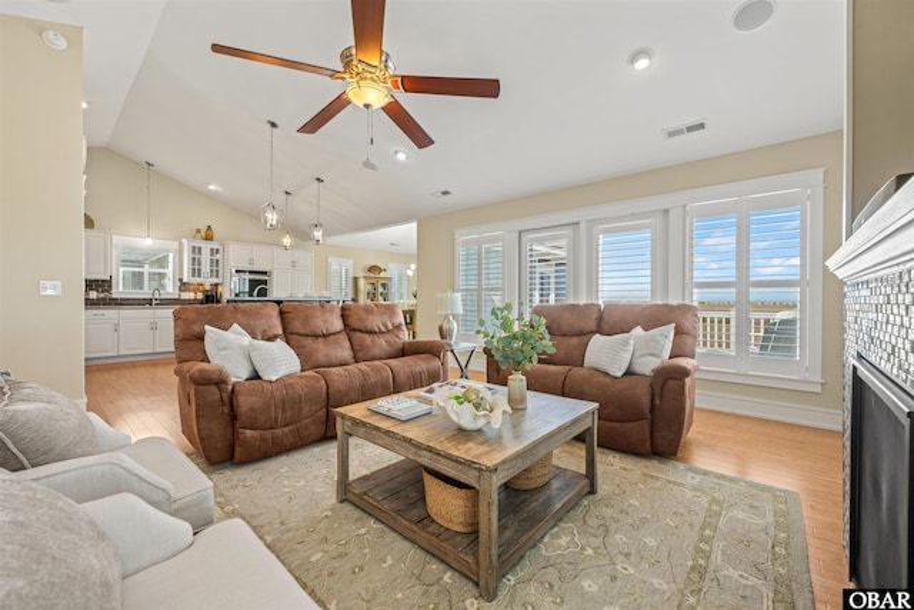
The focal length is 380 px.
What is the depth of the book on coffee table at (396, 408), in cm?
198.6
